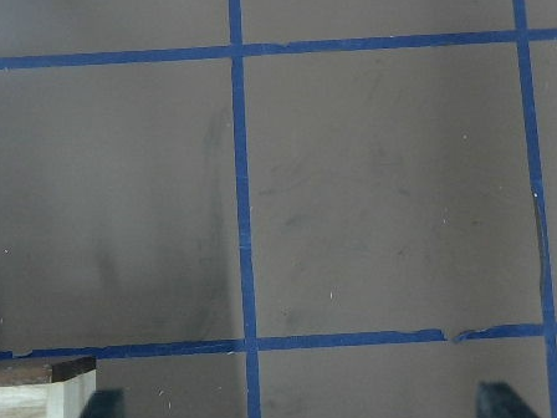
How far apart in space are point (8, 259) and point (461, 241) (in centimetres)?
36.4

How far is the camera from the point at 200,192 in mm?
464

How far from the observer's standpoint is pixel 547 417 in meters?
0.47

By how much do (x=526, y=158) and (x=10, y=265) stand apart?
16.73 inches

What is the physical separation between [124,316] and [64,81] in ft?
0.65

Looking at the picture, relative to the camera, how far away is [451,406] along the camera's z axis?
0.47 meters

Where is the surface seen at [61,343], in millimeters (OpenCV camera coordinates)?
(-172, 107, 455)

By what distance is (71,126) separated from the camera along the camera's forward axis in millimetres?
461

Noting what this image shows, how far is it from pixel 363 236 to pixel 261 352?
0.12 metres

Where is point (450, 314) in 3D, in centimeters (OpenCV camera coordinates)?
(13.7, 8.3, 46.9)

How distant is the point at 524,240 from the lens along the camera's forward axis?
1.554 feet

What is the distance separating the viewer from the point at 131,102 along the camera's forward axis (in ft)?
1.52

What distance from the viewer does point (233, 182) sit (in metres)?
0.47

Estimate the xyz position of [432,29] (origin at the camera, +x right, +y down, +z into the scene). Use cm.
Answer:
(12.6, -14.8, 47.7)

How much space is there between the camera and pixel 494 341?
0.47m

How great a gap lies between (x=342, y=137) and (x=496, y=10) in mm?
167

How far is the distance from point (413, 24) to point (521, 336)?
26.6 cm

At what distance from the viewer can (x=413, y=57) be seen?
47.5 cm
